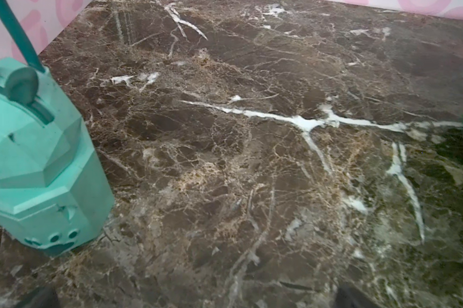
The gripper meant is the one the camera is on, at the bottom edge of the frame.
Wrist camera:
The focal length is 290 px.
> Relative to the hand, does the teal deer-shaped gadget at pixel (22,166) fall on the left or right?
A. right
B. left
B
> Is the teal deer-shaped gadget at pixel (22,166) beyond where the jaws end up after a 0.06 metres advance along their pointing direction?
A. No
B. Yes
A
